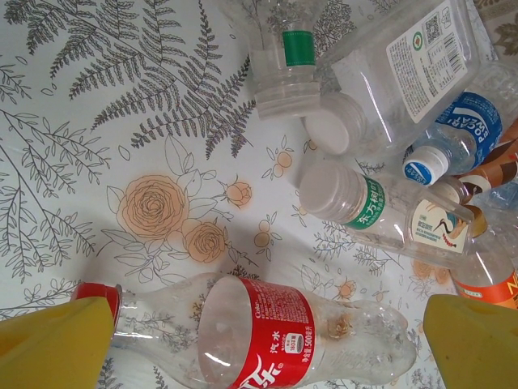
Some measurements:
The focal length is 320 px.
Question: Would it be accurate to say the green label at pixel (299, 46) is farther from the camera than the white cap at pixel (426, 164)?
Answer: no

Question: Would the white cap at pixel (426, 164) need a longer hook than the green label at pixel (299, 46) to pull it in to the camera?
Answer: yes

Question: Which side of the photo, bottom or top, should a crop start from so that the white-labelled bottle at pixel (387, 212) disappears before the green label at pixel (299, 46)?
Answer: bottom

Question: Where should a highlight box go to cover the white label at pixel (425, 56), left or right?
Answer: right

Question: To crop the white label at pixel (425, 56) out of the photo while keeping the white-labelled bottle at pixel (387, 212), which edge should you trim from: bottom or top?
Answer: top

Question: After rotating the image 180 degrees, is the white-labelled bottle at pixel (387, 212) on the left or right of the green label at pixel (299, 46)?
Answer: left

